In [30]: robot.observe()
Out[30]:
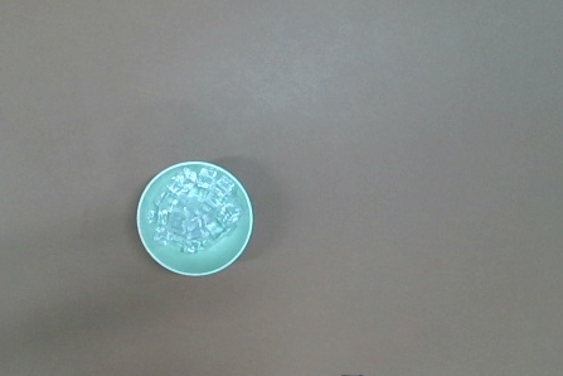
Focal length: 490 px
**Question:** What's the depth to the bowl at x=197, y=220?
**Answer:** 59.6 cm.

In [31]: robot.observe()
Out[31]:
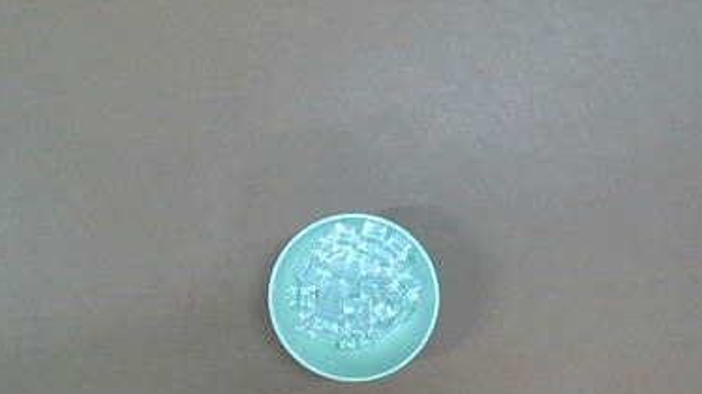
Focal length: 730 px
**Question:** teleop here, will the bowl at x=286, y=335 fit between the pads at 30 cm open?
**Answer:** Yep.

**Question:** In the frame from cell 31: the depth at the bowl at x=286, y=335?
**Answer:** 58.8 cm.

